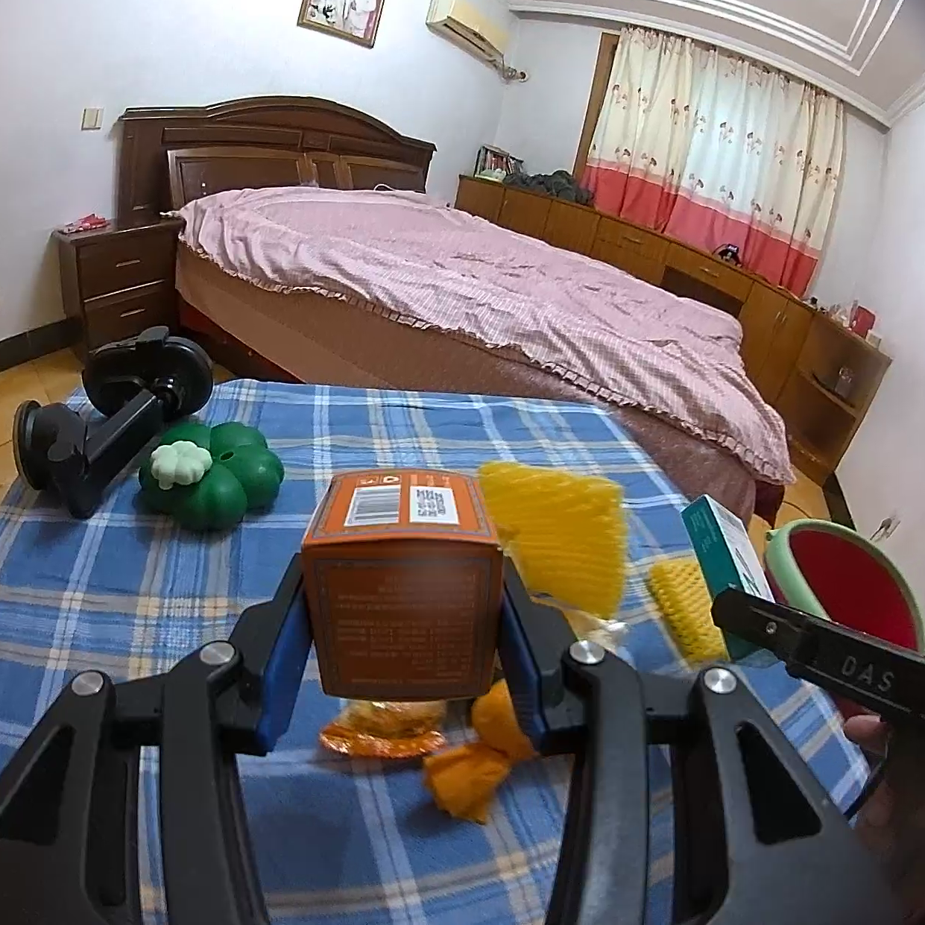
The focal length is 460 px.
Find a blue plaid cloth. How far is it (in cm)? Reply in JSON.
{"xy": [121, 593], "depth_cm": 20.4}
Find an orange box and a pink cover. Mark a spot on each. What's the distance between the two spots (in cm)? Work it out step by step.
Orange box: pixel (403, 569), depth ~ 9.3 cm
Pink cover: pixel (630, 367), depth ~ 81.3 cm
Gap across the image ~ 47.3 cm
Depth gap = 81.3 - 9.3 = 72.0 cm
Straight-line distance = sqrt(gap across the image**2 + depth gap**2) = sqrt(47.3**2 + 72.0**2) = 86.1 cm
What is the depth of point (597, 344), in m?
0.864
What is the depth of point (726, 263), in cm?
225.3
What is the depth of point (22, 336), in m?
1.297
